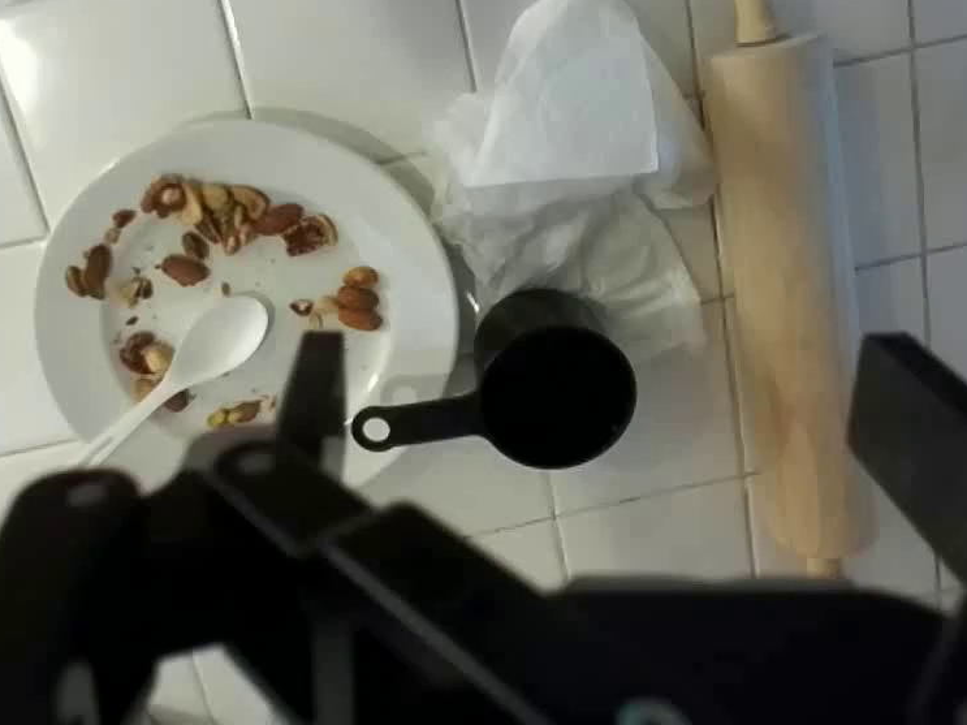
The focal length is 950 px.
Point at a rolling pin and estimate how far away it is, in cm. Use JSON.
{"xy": [781, 283], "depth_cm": 46.4}
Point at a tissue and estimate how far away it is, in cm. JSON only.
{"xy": [573, 100], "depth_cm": 42.0}
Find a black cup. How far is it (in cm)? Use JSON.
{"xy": [558, 395], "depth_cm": 45.3}
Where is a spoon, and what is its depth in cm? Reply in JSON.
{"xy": [223, 339], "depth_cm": 48.4}
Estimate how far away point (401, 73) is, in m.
0.467
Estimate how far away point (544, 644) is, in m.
0.078
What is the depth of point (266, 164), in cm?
45.6
